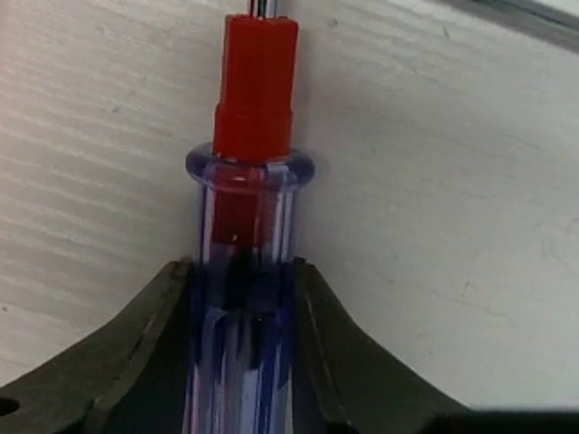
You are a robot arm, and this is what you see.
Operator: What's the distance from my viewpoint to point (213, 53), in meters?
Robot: Close to 0.137 meters.
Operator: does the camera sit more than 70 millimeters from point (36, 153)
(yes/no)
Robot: Yes.
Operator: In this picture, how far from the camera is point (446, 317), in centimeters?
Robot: Close to 15.5 centimeters.
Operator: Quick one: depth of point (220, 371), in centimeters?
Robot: I'd say 14.1 centimeters.
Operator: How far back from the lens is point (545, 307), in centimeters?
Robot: Roughly 15.4 centimeters.
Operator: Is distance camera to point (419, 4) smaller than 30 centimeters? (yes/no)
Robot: Yes.
